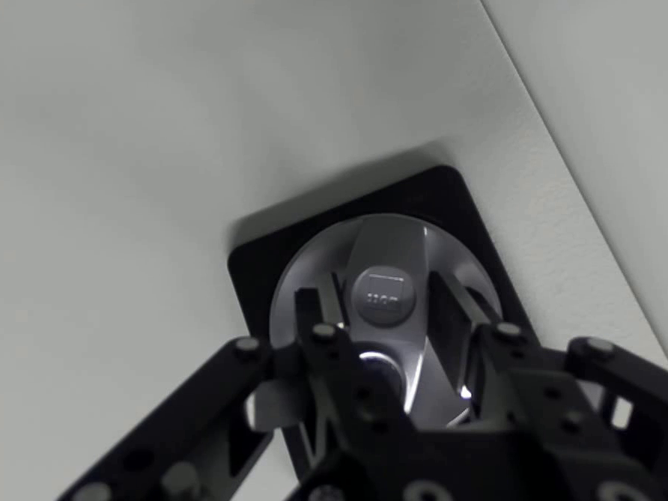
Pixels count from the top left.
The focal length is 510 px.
**Question:** Depth check: is the point at (74, 62) in front of the point at (261, 488) from the camera's point of view?
**Answer:** No.

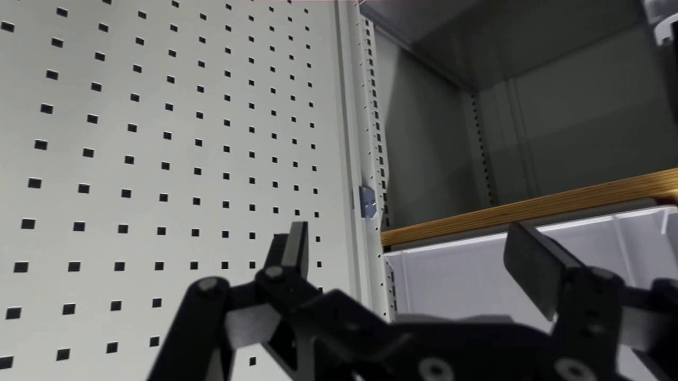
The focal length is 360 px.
**Question:** Depth check: is the point at (47, 250) in front of the point at (126, 30) from the camera's point of view?
**Answer:** Yes.

